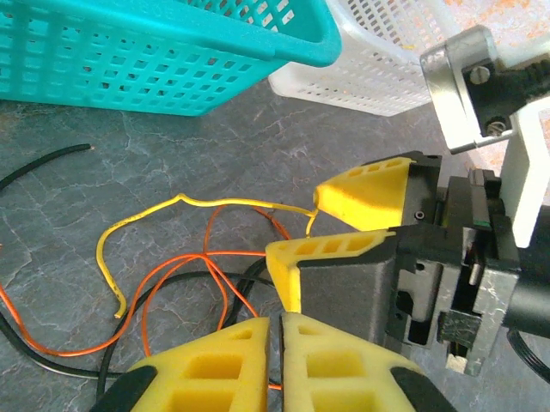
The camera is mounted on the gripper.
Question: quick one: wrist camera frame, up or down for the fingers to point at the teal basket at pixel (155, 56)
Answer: Up.

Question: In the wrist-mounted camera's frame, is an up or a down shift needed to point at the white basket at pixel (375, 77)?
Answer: Up.

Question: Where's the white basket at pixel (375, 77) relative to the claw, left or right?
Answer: Right.

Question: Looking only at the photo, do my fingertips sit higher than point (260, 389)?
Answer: Yes.

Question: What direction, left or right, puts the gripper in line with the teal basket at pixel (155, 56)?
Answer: Left.

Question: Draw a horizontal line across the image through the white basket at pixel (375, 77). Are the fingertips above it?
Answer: No.

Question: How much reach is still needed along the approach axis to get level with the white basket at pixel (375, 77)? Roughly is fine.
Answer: 24 centimetres.

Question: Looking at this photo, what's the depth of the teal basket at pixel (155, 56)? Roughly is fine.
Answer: 16 centimetres.

